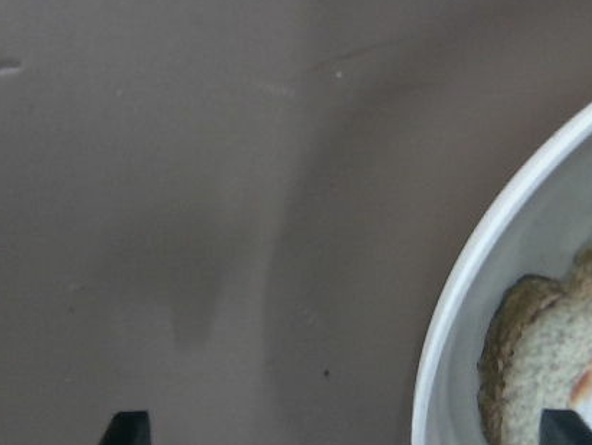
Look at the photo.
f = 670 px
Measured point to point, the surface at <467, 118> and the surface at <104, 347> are 10.9 cm apart.
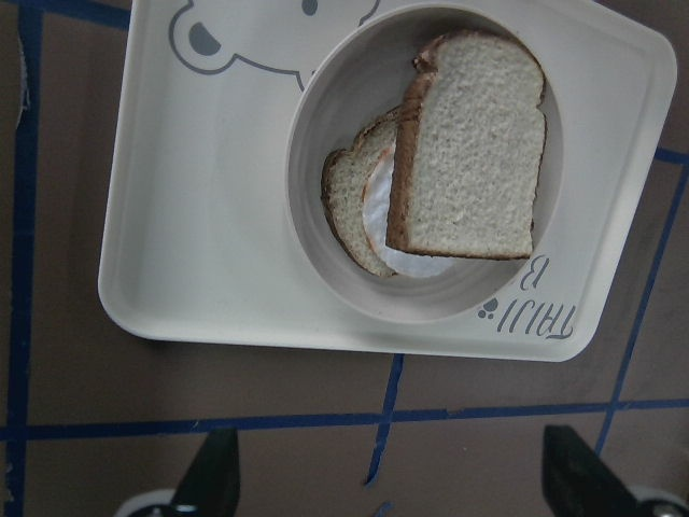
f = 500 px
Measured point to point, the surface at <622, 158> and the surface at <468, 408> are 23.7 cm apart.
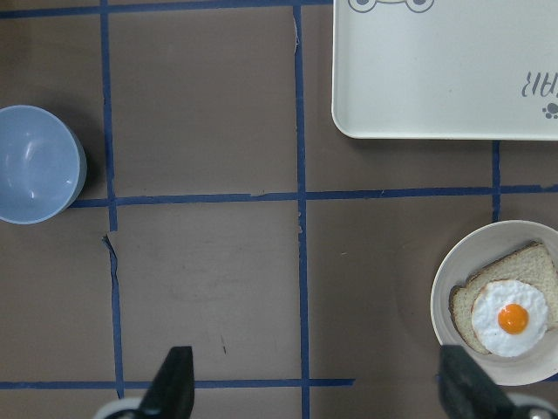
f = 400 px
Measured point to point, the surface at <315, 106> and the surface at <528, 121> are 26.2 cm apart.
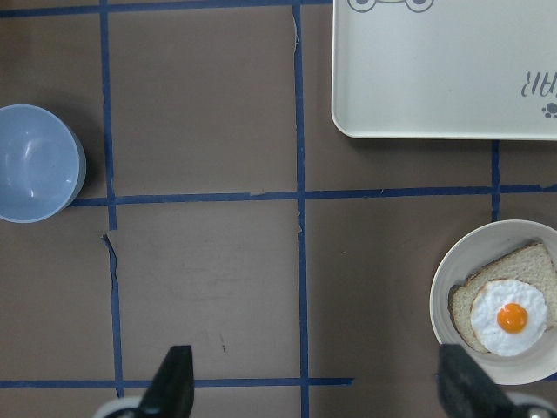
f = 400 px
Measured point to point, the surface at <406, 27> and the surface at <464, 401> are 47.0 cm apart.
